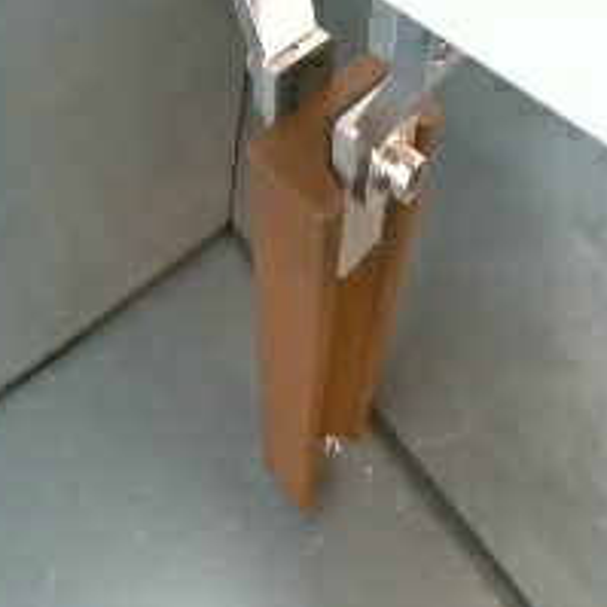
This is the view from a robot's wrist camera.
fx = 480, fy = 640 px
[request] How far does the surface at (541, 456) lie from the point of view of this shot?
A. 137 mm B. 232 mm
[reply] B. 232 mm
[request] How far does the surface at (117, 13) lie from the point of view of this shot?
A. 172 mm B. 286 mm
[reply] B. 286 mm
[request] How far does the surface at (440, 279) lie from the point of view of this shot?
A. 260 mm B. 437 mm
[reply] A. 260 mm
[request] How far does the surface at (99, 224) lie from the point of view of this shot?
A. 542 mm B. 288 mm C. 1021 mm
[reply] B. 288 mm
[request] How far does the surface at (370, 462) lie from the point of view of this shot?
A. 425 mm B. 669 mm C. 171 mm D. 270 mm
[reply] D. 270 mm
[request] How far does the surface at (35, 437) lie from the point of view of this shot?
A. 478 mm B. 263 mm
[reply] B. 263 mm
